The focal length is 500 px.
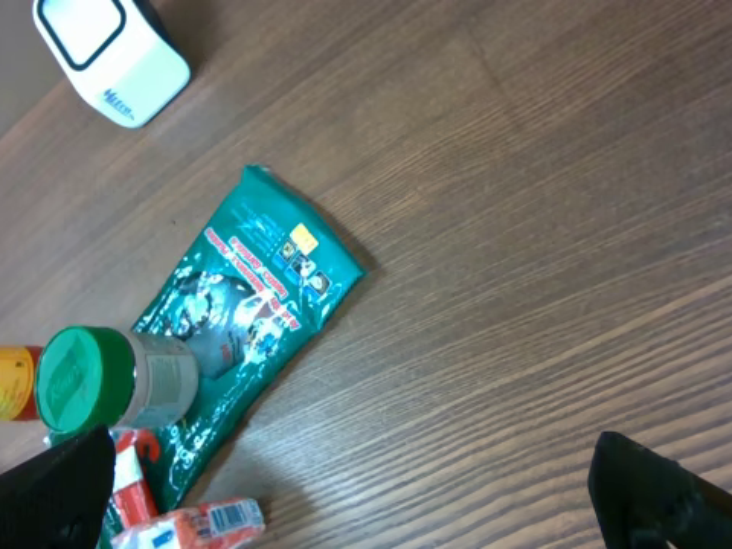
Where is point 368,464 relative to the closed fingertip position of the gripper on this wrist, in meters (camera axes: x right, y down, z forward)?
(0.004, 0.080, 0.204)

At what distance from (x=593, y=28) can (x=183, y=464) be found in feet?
1.276

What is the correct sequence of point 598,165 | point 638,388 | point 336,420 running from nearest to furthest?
point 638,388 < point 598,165 < point 336,420

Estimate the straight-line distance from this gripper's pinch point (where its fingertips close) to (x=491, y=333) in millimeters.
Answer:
205

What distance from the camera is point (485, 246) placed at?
0.979ft

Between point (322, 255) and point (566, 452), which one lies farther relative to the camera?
point (322, 255)

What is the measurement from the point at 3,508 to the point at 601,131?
1.008 feet

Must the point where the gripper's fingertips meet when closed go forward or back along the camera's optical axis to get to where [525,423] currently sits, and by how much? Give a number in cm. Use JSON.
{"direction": "forward", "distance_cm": 17.3}

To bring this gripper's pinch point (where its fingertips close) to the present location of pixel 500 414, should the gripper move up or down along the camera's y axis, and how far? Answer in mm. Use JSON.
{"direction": "down", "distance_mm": 42}

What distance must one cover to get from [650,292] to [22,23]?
60.6 cm

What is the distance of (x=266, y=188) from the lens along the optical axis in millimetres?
360

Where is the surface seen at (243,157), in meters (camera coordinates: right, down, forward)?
(-0.100, -0.095, 0.399)

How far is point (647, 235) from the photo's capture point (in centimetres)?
26.3

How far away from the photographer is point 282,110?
1.286 ft

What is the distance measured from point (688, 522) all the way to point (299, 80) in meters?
0.386

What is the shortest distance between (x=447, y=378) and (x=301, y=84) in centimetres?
25.4

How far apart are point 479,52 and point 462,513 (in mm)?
284

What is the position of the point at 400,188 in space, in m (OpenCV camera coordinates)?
(0.023, -0.058, 0.331)

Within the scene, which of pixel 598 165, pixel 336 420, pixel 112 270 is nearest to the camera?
pixel 598 165

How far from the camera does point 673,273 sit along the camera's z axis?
25.4cm

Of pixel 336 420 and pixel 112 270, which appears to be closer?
pixel 336 420

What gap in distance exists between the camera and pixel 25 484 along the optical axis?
0.229ft

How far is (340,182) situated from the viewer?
1.158 ft

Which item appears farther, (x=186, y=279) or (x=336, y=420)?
(x=186, y=279)

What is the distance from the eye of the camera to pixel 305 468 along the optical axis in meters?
0.316

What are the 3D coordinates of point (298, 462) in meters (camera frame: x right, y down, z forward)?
(-0.044, 0.122, 0.319)

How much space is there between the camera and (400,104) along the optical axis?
0.346 metres
